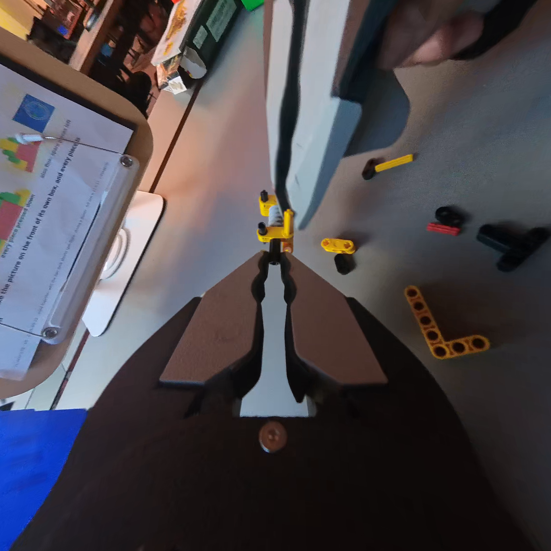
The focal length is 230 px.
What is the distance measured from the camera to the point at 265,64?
126 mm

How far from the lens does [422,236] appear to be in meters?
0.142

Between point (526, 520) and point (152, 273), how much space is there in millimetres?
349

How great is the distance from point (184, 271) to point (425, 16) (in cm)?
25.7

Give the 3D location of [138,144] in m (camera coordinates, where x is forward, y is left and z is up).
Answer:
(0.271, 0.161, 0.154)

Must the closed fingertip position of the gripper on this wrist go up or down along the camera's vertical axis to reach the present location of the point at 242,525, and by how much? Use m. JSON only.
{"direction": "down", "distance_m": 0.057}

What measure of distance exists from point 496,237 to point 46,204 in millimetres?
367

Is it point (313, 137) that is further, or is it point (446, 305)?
point (446, 305)

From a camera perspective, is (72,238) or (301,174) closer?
(301,174)

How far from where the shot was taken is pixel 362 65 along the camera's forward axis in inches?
3.12

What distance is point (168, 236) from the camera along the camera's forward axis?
30.7 centimetres

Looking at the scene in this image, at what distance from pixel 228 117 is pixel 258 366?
33.9cm

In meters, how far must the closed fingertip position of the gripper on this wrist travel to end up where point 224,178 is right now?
0.168

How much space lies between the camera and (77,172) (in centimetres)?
24.4

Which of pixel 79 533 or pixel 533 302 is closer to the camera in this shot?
pixel 79 533

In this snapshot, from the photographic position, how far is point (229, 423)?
52 mm

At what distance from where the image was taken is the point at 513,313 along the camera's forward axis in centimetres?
11.2

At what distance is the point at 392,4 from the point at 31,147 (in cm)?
32.6

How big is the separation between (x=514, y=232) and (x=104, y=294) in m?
0.452

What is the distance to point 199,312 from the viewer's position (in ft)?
0.287

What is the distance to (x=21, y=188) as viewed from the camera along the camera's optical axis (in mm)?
228

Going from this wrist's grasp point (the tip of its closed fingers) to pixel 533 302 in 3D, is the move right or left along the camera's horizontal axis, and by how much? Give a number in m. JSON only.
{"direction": "right", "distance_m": 0.122}

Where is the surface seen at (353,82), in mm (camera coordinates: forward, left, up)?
(82, -28, 68)

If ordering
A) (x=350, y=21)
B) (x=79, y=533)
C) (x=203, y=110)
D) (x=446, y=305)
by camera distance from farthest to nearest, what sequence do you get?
1. (x=203, y=110)
2. (x=446, y=305)
3. (x=350, y=21)
4. (x=79, y=533)

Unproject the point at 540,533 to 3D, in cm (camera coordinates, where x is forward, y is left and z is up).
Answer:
(9.0, -10.3, -10.0)

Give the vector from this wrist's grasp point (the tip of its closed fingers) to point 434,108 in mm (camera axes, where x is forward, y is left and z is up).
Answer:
(8, -111, 100)

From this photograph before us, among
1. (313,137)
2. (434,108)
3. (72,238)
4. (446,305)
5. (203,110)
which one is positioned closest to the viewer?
(313,137)
